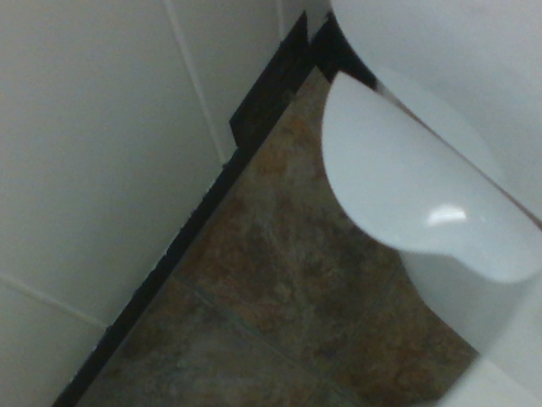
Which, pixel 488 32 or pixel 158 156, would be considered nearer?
pixel 488 32

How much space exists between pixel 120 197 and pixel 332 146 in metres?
0.390

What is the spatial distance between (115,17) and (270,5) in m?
0.207

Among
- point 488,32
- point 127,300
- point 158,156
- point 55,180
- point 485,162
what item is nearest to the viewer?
point 488,32

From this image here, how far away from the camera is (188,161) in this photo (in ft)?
2.288

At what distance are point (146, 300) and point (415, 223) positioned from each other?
0.581 meters

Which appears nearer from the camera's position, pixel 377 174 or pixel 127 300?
pixel 377 174

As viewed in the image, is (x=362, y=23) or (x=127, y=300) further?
(x=127, y=300)

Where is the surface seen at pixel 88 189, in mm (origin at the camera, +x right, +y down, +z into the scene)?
(-113, -8, 568)

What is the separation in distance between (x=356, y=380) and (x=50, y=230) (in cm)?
37.2

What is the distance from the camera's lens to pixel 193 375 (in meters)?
0.830

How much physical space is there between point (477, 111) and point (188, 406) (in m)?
0.648

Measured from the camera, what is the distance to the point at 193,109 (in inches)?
25.45

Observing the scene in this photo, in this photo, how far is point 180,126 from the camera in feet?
2.116

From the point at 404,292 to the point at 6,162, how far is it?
1.538ft

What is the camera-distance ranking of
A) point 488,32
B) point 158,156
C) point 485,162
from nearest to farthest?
1. point 488,32
2. point 485,162
3. point 158,156

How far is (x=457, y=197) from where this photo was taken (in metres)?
0.250

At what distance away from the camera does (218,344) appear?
836mm

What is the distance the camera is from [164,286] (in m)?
0.832

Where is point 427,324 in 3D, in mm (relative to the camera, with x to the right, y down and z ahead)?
(143, 110, 832)

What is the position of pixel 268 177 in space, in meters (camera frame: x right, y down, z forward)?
(-0.002, -0.024, 0.859)

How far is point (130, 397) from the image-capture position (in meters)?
0.823

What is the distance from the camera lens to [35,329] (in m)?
0.624
